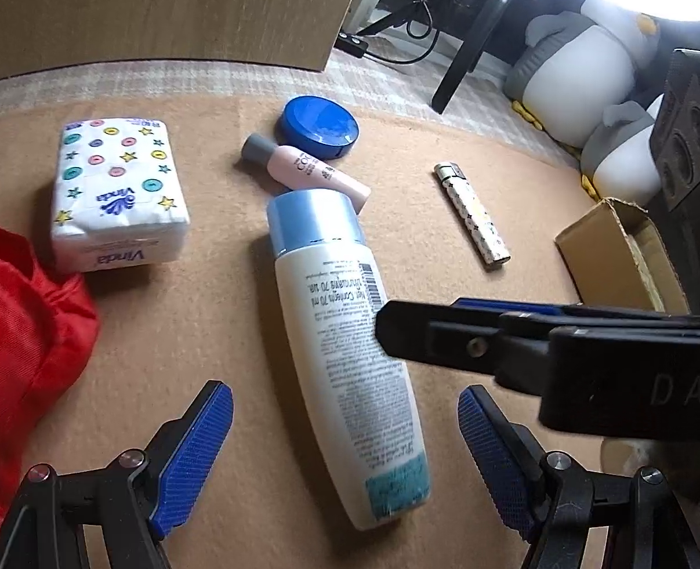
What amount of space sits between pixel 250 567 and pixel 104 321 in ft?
0.38

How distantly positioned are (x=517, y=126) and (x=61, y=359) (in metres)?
0.48

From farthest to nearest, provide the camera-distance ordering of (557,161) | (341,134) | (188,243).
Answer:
(557,161), (341,134), (188,243)

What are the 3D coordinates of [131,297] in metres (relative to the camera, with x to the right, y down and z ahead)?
(-0.091, 0.005, 0.129)

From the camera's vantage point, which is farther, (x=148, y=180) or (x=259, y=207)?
(x=259, y=207)

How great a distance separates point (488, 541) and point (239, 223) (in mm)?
210

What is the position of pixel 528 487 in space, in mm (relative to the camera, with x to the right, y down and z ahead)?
(41, 46, 65)

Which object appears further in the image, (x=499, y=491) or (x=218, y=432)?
(x=218, y=432)

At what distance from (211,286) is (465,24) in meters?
0.47

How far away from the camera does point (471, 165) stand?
0.28 metres

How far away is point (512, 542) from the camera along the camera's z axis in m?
0.15

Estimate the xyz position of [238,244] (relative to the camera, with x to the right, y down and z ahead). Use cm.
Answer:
(-5.2, -1.9, 16.1)

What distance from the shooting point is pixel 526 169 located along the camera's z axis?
1.064 ft

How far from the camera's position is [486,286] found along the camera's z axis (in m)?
0.22

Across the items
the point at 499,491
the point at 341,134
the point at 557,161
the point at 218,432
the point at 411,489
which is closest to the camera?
the point at 499,491

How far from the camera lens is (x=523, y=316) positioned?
0.267ft

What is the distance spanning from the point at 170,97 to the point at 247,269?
135 mm

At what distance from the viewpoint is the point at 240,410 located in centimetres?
13.0

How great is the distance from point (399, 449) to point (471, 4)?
1.271 ft

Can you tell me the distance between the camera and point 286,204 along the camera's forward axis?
0.15m

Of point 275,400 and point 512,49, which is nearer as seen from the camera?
point 275,400

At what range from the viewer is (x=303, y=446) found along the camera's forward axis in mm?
133

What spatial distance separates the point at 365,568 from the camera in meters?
0.12
